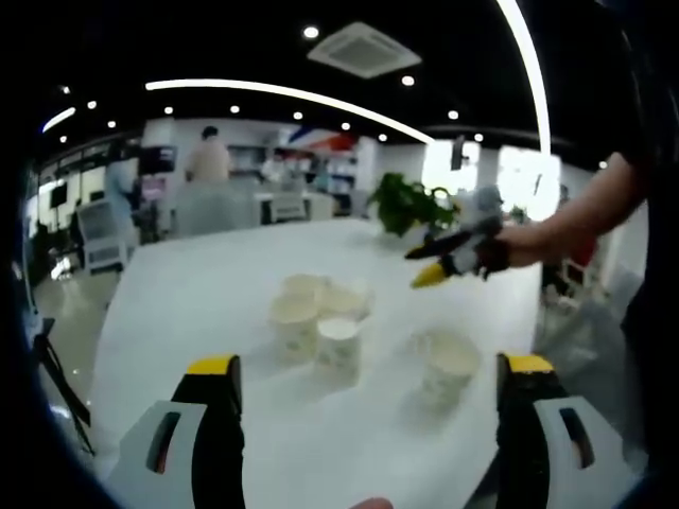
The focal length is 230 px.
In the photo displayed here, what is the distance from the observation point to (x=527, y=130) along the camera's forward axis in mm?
2976

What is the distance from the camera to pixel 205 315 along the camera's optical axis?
14.02 inches

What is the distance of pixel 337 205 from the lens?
16.838 ft

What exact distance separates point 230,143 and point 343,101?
8.546 ft

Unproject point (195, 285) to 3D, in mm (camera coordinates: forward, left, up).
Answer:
(453, 419, -64)

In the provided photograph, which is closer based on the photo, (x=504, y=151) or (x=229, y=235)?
(x=229, y=235)

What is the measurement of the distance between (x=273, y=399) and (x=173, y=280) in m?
0.472

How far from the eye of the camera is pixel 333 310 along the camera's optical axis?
296 millimetres

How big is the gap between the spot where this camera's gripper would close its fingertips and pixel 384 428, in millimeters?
169

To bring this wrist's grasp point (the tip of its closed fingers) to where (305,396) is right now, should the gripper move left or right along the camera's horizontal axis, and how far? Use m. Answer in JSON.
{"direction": "left", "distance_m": 0.070}

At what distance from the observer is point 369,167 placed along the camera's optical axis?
248.76 inches

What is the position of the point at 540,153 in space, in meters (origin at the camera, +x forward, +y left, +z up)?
(3.502, -4.052, 2.440)

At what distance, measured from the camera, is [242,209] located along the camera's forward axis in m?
0.992

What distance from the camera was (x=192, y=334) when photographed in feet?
0.978

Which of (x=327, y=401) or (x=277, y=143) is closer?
(x=327, y=401)

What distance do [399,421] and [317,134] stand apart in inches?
242.07

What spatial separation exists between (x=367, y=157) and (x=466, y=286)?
20.886 ft

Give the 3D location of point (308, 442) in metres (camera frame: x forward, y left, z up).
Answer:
(0.180, 0.058, -0.197)

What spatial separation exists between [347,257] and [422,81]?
3497mm

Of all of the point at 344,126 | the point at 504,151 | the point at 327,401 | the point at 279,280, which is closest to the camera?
the point at 327,401

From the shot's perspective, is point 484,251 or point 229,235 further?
point 229,235

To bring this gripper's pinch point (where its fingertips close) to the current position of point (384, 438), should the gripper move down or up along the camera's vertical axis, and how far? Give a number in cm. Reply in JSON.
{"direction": "down", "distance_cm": 14.9}

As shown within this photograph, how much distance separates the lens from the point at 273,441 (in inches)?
6.75

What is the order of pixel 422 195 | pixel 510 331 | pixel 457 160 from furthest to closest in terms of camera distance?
1. pixel 457 160
2. pixel 422 195
3. pixel 510 331

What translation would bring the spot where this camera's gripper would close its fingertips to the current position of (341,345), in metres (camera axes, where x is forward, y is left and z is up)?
(0.122, 0.022, -0.047)

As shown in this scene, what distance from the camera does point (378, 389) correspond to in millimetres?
268

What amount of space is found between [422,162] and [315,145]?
9.364 feet
